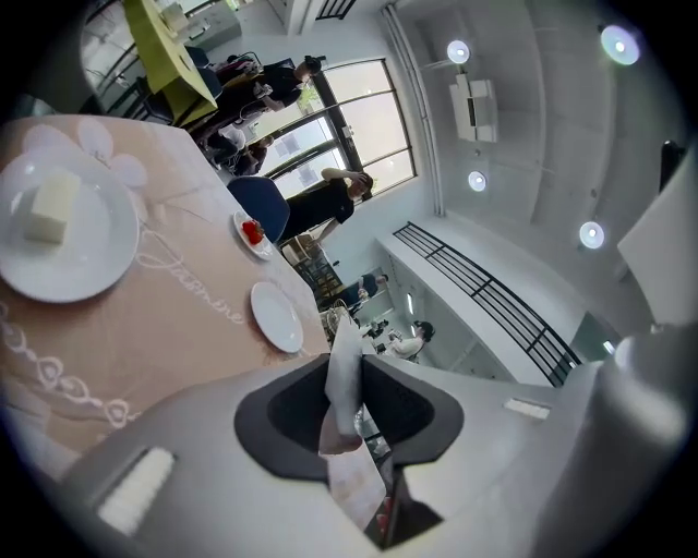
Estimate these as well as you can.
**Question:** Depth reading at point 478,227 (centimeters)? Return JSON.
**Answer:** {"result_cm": 390}

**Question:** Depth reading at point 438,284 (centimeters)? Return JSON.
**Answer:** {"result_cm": 335}

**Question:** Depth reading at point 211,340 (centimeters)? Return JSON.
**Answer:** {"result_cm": 14}

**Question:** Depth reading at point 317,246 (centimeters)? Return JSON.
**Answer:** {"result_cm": 379}

